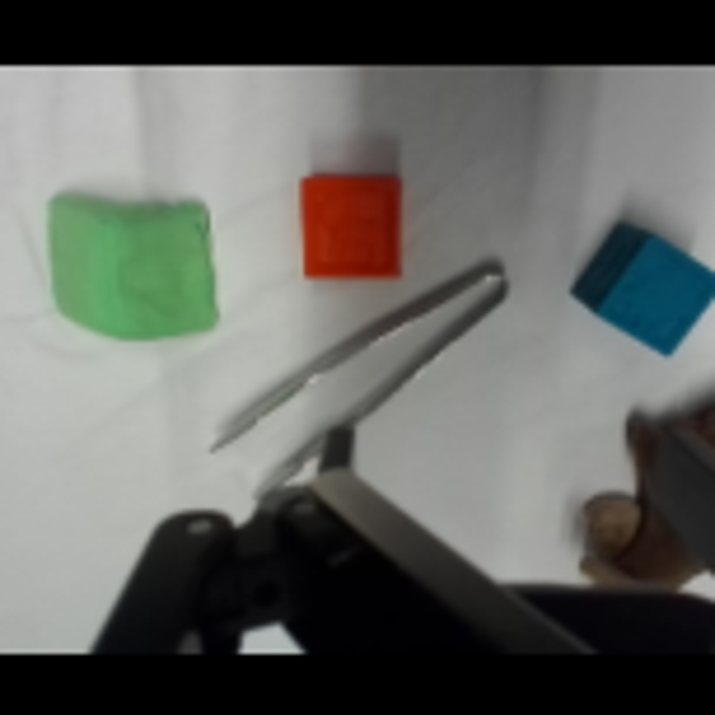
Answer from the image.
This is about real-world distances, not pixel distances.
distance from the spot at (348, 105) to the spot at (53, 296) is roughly 23.1 cm
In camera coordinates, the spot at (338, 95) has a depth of 34.5 cm.
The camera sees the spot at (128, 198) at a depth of 36.9 cm.
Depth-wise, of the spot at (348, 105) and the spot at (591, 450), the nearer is the spot at (348, 105).
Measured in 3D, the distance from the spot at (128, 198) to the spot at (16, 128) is 7.4 cm.
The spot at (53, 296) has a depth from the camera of 39.1 cm.
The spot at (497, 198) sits 35.8 cm from the camera.
